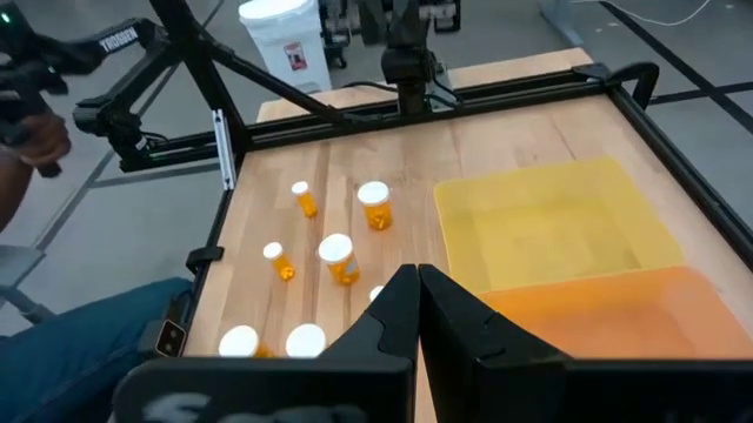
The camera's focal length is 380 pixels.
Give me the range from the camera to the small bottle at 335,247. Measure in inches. around 19.7 inches
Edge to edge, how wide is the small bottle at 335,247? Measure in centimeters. around 3.6 centimeters
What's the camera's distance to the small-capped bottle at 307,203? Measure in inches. around 24.1 inches
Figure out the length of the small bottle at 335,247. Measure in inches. around 2.8 inches
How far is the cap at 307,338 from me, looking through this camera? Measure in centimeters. around 42.2 centimeters
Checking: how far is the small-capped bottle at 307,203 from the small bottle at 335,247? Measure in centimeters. around 13.8 centimeters
